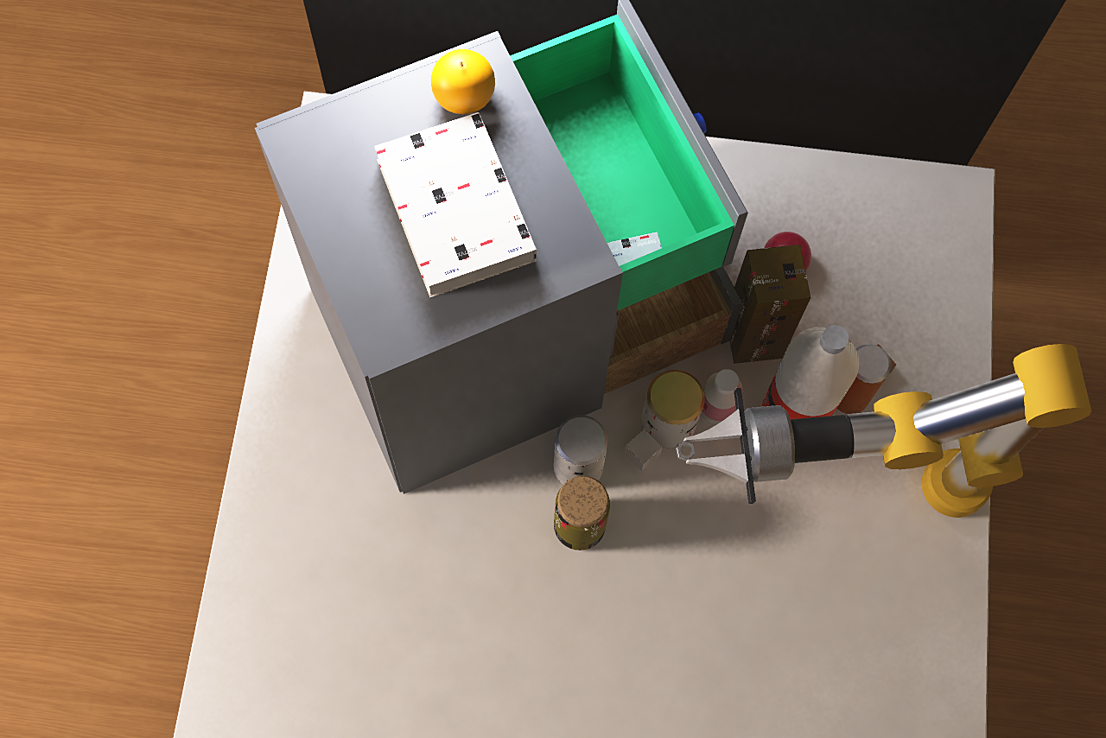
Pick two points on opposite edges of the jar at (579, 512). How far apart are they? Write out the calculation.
Actual size ~ 6.4 cm
Opposite edges: (555, 511), (608, 515)
Size in pixels = sqrt((608 - 555)**2 + (515 - 511)**2) = 53 px
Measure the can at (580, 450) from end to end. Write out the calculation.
Actual size ~ 7.5 cm
Opposite edges: (579, 475), (583, 416)
Size in pixels = sqrt((583 - 579)**2 + (475 - 416)**2) = 59 px
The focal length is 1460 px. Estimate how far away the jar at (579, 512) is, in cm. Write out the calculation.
Depth = focal length * actual size / size in pixels = 1460 * 6.4 / 53 = 176.3 cm
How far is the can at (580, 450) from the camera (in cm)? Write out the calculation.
Depth = focal length * actual size / size in pixels = 1460 * 7.5 / 59 = 185.6 cm
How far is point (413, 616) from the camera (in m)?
1.868
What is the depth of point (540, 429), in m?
1.931
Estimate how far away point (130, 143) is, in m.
2.797
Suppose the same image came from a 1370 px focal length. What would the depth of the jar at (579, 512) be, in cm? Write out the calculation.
Depth = focal length * actual size / size in pixels = 1370 * 6.4 / 53 = 165.4 cm
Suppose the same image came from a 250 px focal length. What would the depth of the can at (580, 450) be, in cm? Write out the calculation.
Depth = focal length * actual size / size in pixels = 250 * 7.5 / 59 = 31.8 cm
